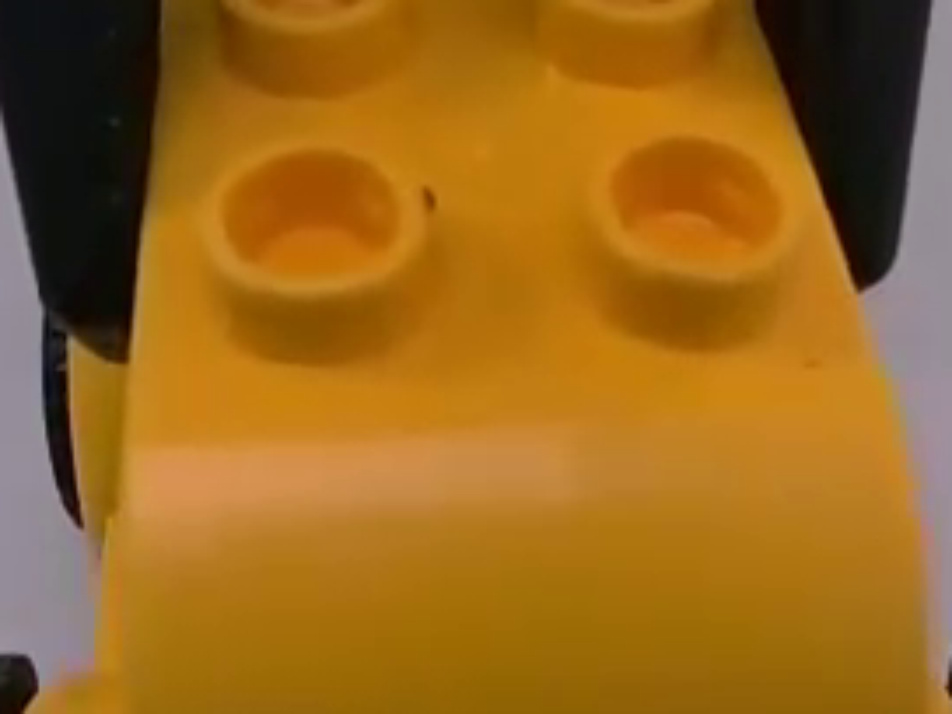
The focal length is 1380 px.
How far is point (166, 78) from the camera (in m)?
0.074
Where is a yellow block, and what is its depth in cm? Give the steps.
Pixel: (512, 621)
Opposite edges: (123, 463), (886, 390)
Size in pixels = sqrt((886 - 123)^2 + (463 - 390)^2) = 766 px
True size ≈ 3.4 cm
Distance = focal length * true size / size in pixels = 1380 * 3.4 / 766 = 6.1 cm
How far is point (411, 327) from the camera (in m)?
0.063
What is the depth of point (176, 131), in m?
0.071
